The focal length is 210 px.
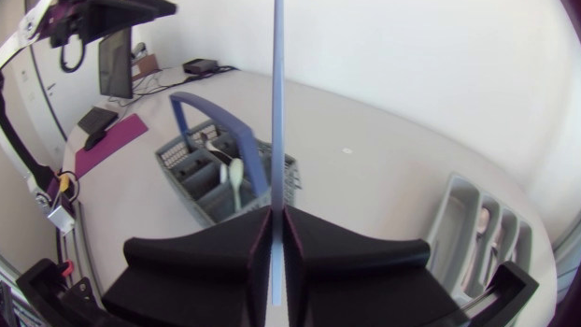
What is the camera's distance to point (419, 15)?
0.396 m

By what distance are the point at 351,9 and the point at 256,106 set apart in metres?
0.453

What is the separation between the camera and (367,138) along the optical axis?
0.533m

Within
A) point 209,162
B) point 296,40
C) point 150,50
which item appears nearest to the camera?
point 209,162

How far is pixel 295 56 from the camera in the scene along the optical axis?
75.6 cm

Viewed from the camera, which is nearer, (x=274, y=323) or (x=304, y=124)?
(x=274, y=323)

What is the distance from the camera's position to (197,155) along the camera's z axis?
1.119 feet

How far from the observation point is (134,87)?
1.039 meters

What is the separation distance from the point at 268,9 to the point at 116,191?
829 mm

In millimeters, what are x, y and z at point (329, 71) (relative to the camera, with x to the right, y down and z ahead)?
(143, -330, 708)

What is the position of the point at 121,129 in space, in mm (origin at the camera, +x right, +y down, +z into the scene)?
(-671, -129, 644)

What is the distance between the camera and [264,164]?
0.333 metres

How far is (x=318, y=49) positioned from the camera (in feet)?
2.217

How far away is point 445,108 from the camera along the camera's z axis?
50.3 centimetres

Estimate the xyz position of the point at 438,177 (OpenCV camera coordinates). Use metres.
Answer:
(0.355, 0.036, 0.419)

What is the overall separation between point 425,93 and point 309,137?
0.389m

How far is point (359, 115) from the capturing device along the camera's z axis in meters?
0.623

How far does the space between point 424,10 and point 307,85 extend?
0.530 metres

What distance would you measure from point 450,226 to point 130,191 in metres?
0.723

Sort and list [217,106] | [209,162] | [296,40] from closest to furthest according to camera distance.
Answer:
[217,106], [209,162], [296,40]

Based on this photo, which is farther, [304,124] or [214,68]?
[214,68]

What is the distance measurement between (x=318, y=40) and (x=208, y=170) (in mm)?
605

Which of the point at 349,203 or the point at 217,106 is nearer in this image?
the point at 217,106
